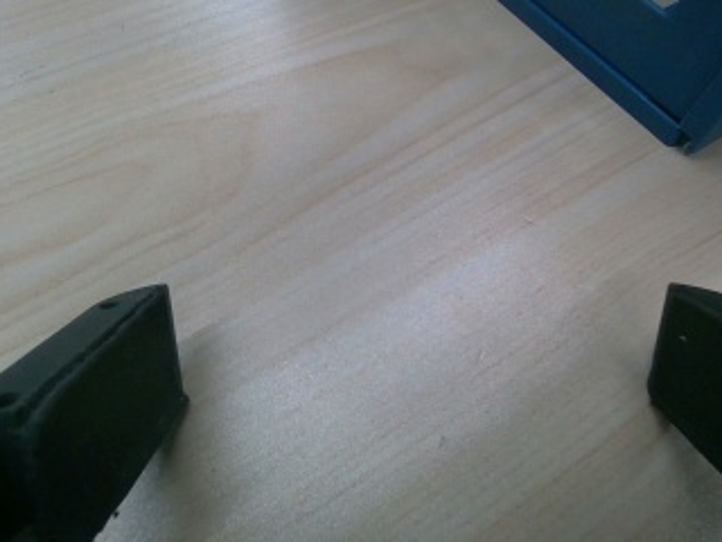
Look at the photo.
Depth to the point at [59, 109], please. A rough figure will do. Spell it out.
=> five inches
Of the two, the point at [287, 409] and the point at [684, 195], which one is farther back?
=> the point at [684, 195]
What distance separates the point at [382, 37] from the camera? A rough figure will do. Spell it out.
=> six inches
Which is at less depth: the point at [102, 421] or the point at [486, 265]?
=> the point at [102, 421]
